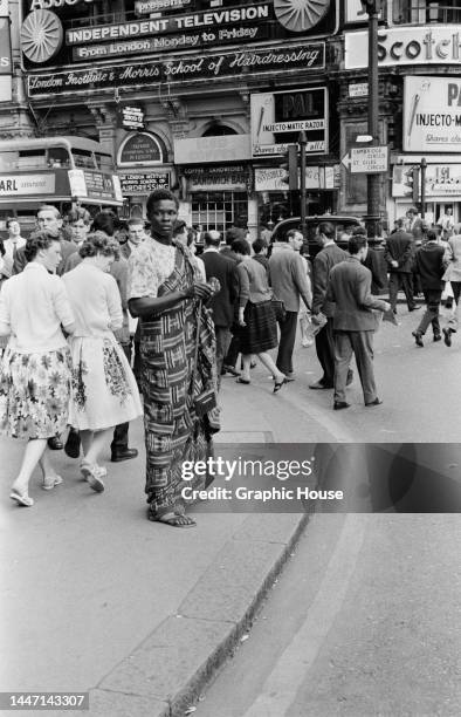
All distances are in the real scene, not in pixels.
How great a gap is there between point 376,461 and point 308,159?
24682 millimetres

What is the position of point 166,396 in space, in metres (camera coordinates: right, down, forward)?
(-0.37, 0.22, 5.32)

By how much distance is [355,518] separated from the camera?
5.79m

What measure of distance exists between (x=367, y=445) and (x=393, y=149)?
933 inches

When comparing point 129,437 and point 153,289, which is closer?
point 153,289

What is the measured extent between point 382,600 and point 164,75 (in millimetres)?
29831

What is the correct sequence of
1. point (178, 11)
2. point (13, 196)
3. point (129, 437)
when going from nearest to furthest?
point (129, 437), point (13, 196), point (178, 11)

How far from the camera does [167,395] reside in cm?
532

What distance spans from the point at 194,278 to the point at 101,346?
1.12m

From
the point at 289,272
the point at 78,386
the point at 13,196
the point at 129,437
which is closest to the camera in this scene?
the point at 78,386

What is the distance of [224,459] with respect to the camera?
6.82 meters

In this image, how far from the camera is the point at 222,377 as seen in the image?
1141cm

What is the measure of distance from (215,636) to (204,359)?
2.07m

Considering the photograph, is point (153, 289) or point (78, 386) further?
point (78, 386)

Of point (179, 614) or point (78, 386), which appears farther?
point (78, 386)

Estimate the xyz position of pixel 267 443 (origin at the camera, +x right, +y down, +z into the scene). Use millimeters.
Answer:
(299, 688, 7422)

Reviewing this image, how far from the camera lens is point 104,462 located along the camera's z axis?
22.9 feet

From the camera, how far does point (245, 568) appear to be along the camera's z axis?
462 centimetres

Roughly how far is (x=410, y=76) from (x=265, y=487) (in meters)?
25.3

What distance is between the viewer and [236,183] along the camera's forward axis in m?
31.9

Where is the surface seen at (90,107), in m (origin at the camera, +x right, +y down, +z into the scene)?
(-5.12, -9.19, 33.53)

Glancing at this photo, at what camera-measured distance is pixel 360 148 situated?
57.1ft

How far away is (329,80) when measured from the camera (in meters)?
29.6
